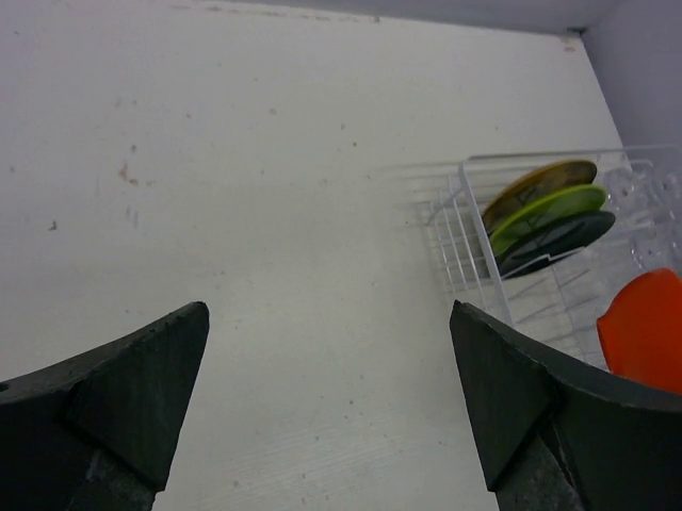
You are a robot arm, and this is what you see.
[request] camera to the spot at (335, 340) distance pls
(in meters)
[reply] approx. 0.453 m
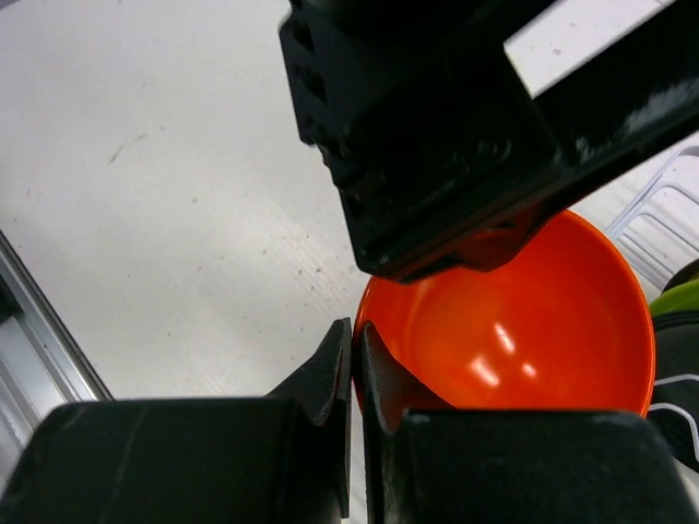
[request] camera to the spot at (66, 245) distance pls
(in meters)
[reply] approx. 0.375 m
